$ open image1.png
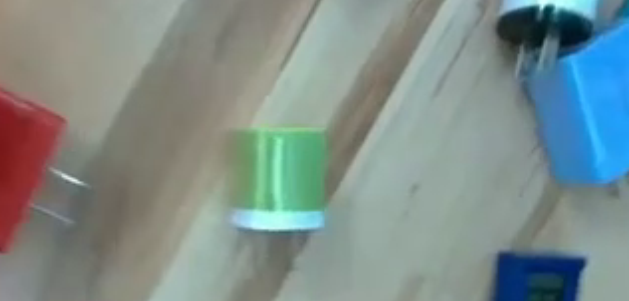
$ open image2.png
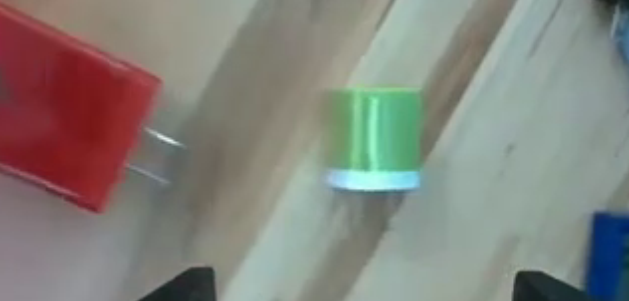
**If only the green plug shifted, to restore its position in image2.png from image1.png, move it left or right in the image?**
right

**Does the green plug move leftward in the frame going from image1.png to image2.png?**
no

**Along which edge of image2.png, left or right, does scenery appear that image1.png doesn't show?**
left

